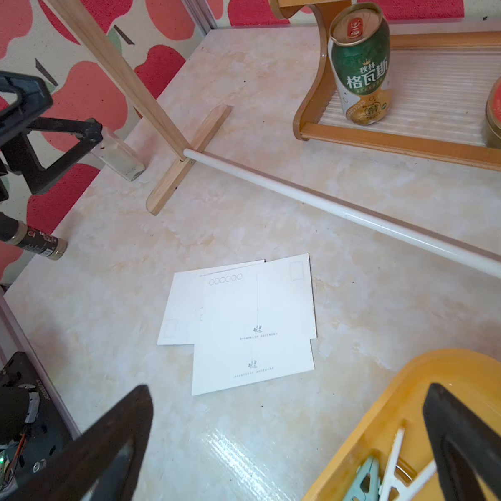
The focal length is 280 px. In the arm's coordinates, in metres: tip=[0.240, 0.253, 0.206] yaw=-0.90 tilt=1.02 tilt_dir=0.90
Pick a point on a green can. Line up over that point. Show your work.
Green can: at (359, 47)
Where the gripper would land: (361, 409)
Offset right in the image ≈ 0.051 m
Offset up in the image ≈ 0.301 m
Image right, in the arm's axes = (cos(yaw), sin(yaw)) = (cos(-0.90), sin(-0.90)) = (0.622, -0.783)
Image up, in the arm's axes = (-sin(yaw), cos(yaw)) = (0.783, 0.622)
Move = offset right * image right + offset up * image up = 0.051 * (0.622, -0.783) + 0.301 * (0.783, 0.622) = (0.267, 0.147) m
Target = tip + move = (0.240, 0.253) + (0.267, 0.147) = (0.507, 0.400) m
Length of the move = sqrt(0.267^2 + 0.147^2) = 0.305 m
Lined up before moving (within 0.02 m)? 0.305 >= 0.02, so no
